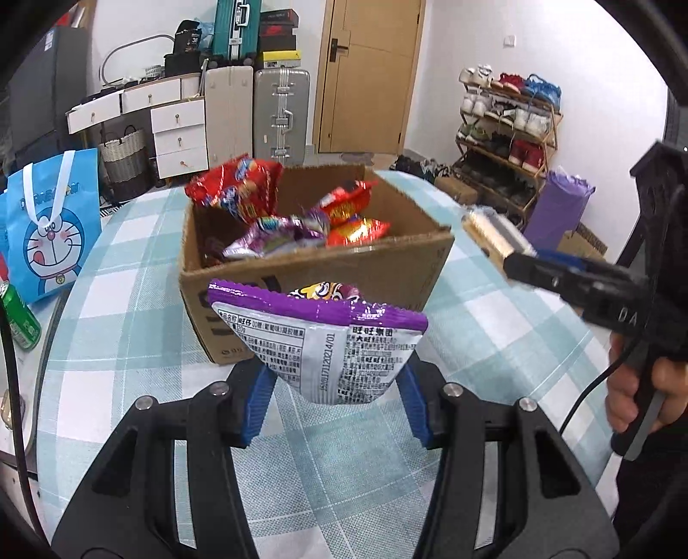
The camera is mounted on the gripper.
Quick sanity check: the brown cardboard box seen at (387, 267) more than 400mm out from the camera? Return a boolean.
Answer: False
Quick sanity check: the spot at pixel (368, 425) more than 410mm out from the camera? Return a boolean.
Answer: False
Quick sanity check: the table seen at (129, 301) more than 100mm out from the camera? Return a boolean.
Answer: True
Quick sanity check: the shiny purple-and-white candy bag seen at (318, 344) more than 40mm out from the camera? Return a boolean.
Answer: True
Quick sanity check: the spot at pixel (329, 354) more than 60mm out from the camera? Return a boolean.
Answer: True
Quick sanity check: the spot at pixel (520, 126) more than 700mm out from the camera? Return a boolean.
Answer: True
